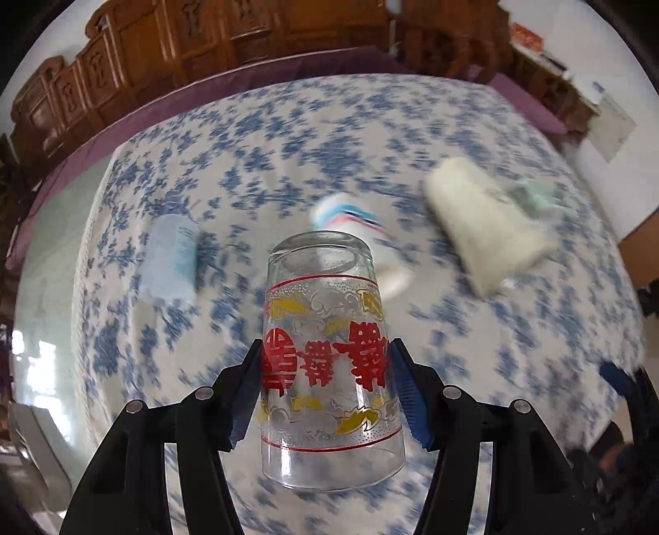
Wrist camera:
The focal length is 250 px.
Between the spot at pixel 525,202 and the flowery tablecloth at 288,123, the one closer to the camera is the spot at pixel 525,202.
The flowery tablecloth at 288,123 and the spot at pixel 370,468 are 16.6 inches apart.
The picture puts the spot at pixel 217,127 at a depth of 13.7 inches.
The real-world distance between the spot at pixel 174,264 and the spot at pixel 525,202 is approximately 16.0 inches.
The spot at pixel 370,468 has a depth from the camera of 2.9 inches.
